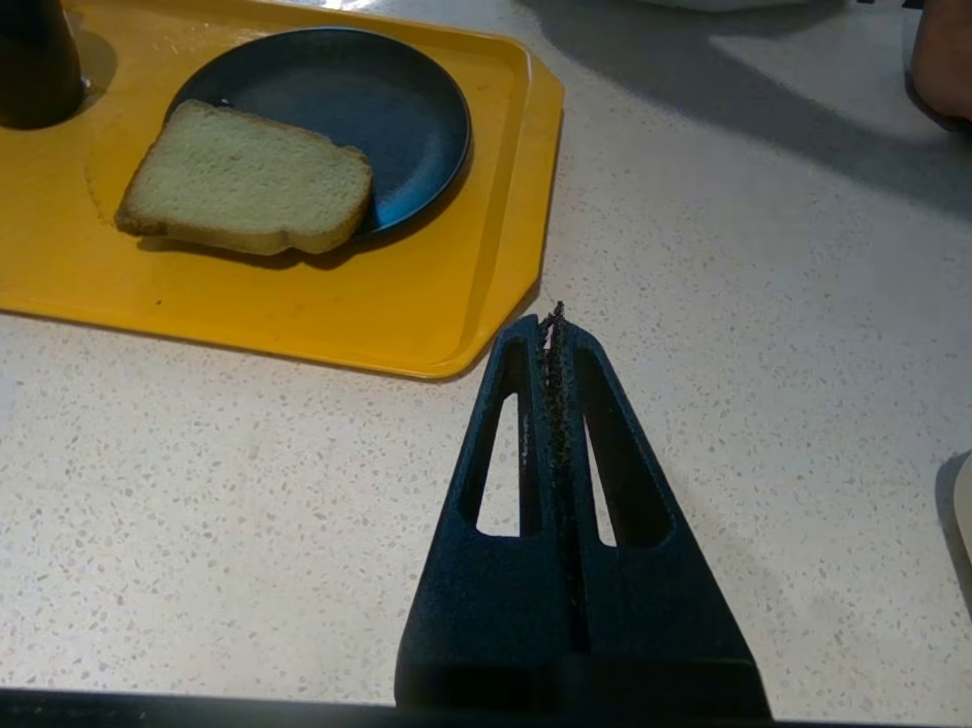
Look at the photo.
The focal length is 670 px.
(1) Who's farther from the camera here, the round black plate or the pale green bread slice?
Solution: the round black plate
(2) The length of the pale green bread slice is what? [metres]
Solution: 0.139m
